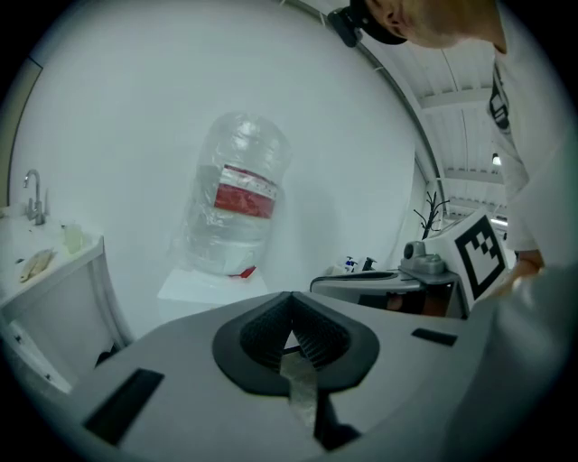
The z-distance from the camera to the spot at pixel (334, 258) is 33.1 in.
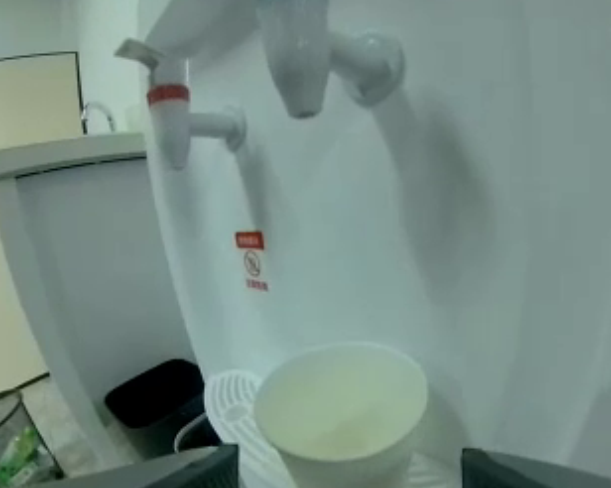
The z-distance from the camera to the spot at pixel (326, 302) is 6.6 in.
